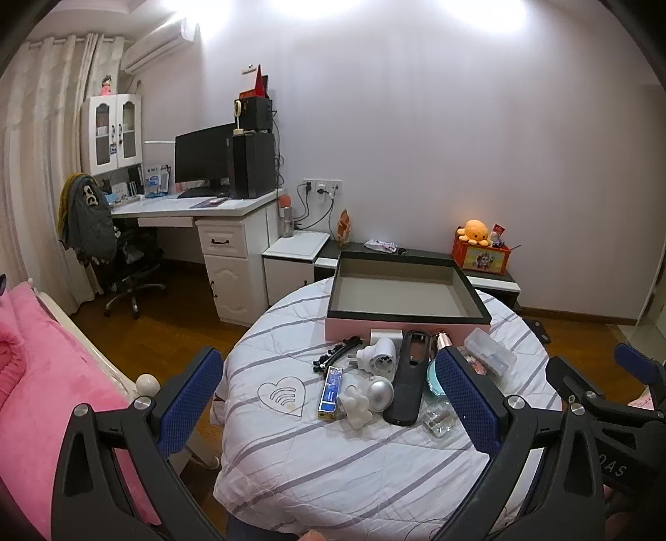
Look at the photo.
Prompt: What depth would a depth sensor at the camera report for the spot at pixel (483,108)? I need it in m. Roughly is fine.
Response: Roughly 1.1 m from the viewpoint.

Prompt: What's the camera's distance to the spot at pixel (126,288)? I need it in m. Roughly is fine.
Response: It's roughly 1.5 m from the lens.

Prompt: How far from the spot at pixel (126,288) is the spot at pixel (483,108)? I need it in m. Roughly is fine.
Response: approx 2.7 m

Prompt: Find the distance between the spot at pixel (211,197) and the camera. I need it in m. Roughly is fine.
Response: 1.4 m.

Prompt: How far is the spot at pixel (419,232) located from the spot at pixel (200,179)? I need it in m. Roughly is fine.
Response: 1.5 m

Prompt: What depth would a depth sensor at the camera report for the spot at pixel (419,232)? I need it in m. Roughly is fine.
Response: Roughly 1.5 m.

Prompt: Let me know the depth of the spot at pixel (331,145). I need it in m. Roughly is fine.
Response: I'd say 1.4 m.

